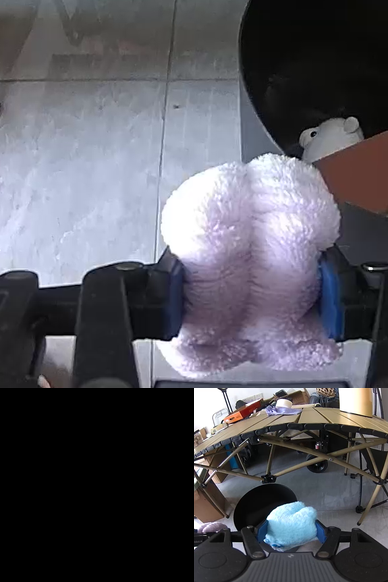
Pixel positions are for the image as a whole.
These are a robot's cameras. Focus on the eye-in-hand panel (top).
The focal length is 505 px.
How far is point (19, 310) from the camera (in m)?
0.077
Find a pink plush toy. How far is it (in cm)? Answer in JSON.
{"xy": [252, 210], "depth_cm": 12.5}
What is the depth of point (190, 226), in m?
0.119
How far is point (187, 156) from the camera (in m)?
0.552
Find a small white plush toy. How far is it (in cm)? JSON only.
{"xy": [329, 135], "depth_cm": 46.8}
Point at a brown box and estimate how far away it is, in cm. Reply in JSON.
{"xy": [376, 176], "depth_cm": 40.7}
